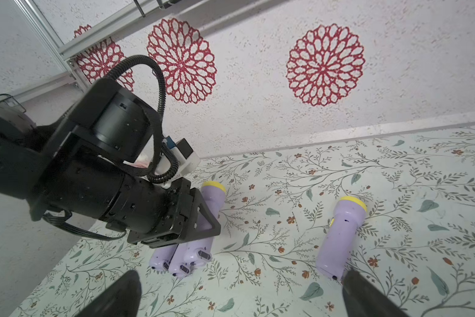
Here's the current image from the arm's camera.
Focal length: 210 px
> Tell me whether the jaws would still fall short of the purple flashlight @ (350, 207) once pushed 40 cm along their axis.
no
> Must the jaws be moved left so they line up with the purple flashlight @ (350, 207)?
no
